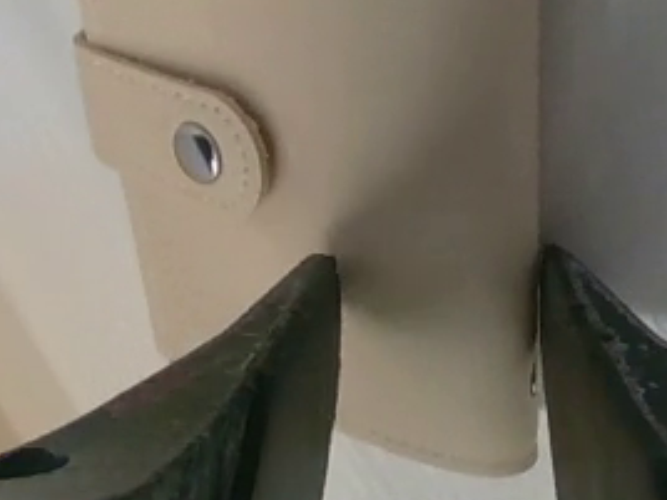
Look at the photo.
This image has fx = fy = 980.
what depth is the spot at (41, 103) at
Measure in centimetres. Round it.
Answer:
21
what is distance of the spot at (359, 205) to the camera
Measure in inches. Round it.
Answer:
6
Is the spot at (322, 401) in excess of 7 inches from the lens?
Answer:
Nope
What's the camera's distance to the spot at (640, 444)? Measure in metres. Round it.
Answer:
0.08
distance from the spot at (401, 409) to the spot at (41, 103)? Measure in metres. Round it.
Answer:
0.10
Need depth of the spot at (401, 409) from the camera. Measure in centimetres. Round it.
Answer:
16
